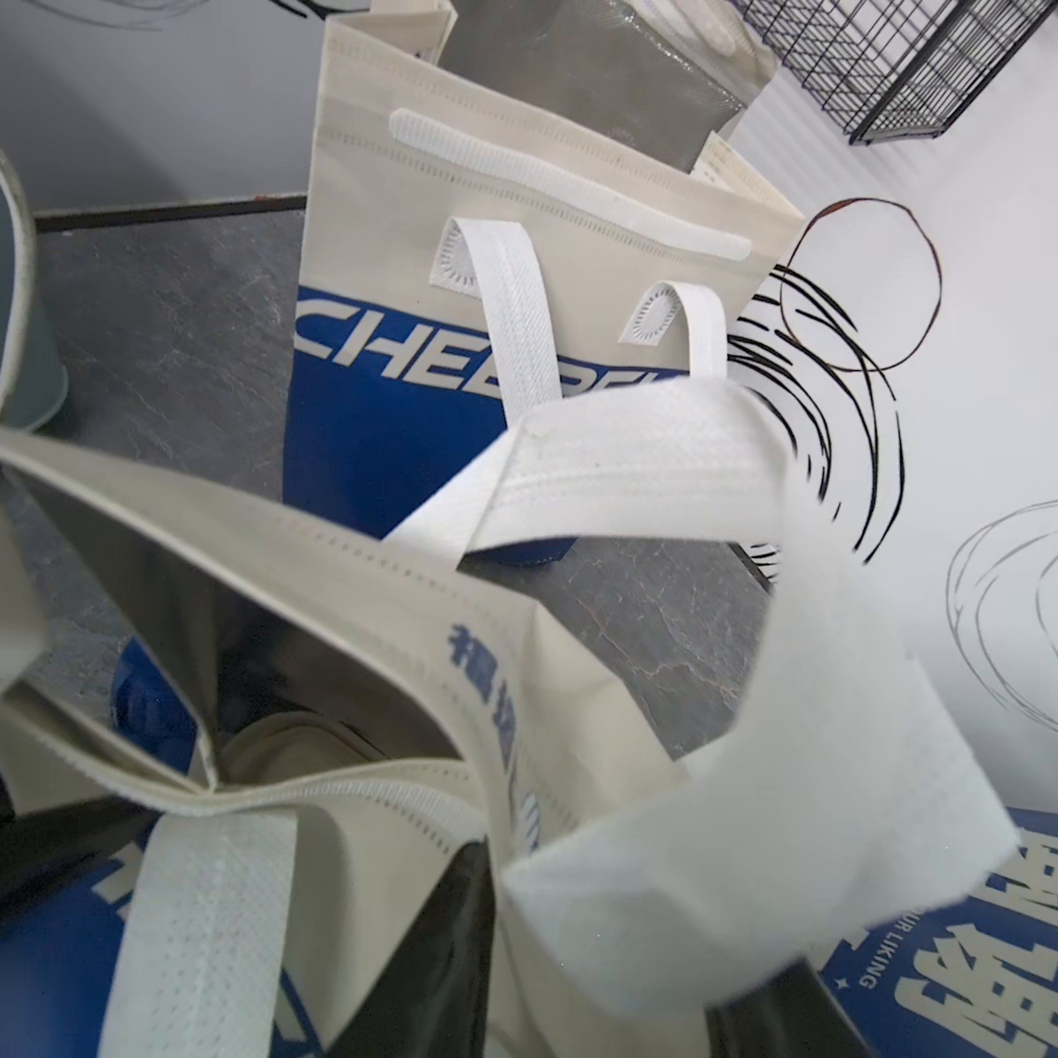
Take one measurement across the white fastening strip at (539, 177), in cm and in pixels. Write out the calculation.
Real span ≈ 14.9 cm
Opposite edges: (388, 120), (747, 257)
Span in pixels = √((747 − 388)² + (257 − 120)²) = 384 px
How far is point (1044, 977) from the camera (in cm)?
25.2
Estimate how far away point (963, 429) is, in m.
0.45
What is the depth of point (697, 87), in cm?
28.7
